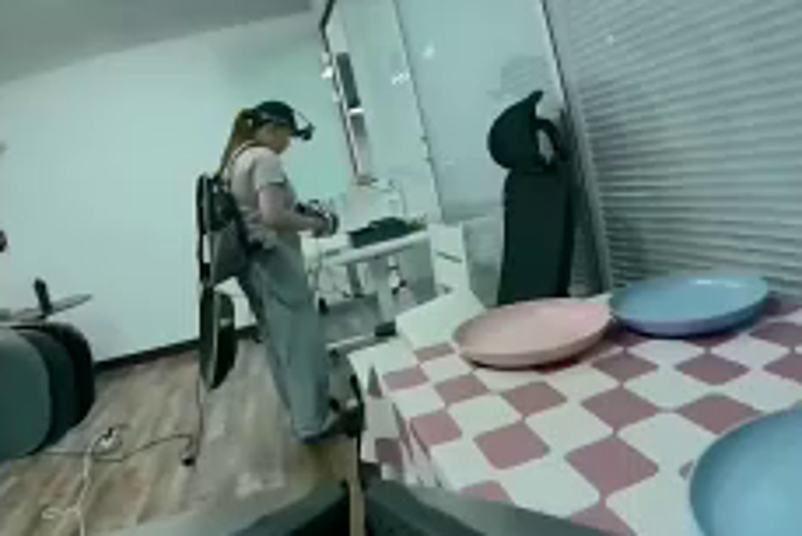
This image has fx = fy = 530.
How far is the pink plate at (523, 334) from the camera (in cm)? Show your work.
Actual span ~ 23.8 cm
Opposite edges: (457, 343), (606, 324)
Span in the image = sqrt((606 - 457)**2 + (343 - 324)**2) = 150 px
Distance from the camera = focal length * actual span / span in the image = 530 * 23.8 / 150 = 84.1 cm
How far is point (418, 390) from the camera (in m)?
0.733
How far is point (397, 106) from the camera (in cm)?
250.6
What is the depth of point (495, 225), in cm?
175.7
